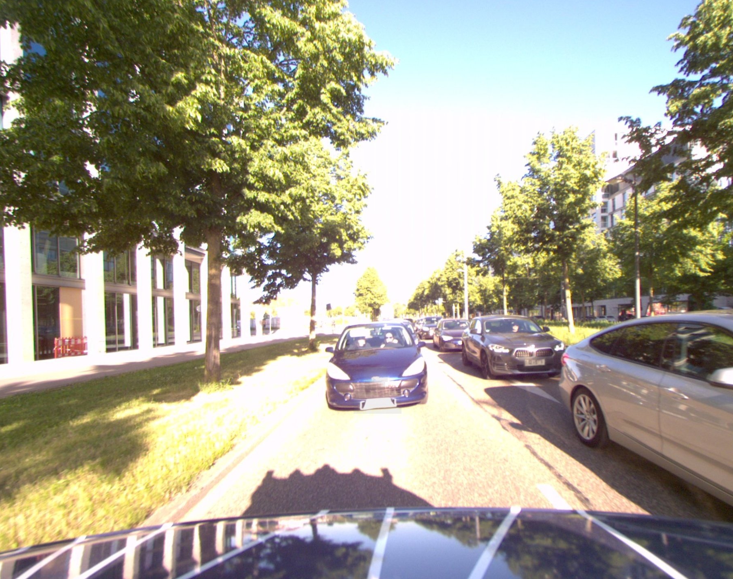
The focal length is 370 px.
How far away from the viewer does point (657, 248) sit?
25.6m

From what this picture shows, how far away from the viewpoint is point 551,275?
44563 mm

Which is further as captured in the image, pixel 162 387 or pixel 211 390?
pixel 162 387

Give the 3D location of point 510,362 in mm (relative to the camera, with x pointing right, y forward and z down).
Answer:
(3110, 7656, 1579)

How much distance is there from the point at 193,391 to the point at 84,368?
330 inches

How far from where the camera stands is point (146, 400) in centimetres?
817

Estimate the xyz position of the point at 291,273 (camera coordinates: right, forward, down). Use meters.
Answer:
(-3.09, 16.07, -0.65)

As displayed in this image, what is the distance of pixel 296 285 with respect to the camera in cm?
2070

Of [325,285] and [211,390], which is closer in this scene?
[211,390]

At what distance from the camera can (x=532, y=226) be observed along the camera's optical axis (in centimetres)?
1714

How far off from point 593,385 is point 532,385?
469 cm

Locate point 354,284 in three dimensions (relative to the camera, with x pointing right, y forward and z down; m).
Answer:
(-1.51, 57.25, -0.67)

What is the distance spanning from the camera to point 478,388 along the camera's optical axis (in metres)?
7.99

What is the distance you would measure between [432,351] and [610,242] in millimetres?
21722

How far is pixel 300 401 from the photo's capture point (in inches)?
287

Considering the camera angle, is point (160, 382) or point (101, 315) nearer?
point (160, 382)

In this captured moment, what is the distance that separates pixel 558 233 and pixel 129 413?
1680 centimetres

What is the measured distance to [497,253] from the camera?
2880 cm

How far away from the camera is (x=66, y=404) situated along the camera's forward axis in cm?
809

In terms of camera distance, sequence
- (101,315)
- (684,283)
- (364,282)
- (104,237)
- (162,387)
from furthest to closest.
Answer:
(364,282) → (684,283) → (101,315) → (162,387) → (104,237)

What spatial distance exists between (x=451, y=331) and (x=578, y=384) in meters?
11.7

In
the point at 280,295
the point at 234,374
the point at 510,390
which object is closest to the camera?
the point at 510,390

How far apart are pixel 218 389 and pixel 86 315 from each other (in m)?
20.3
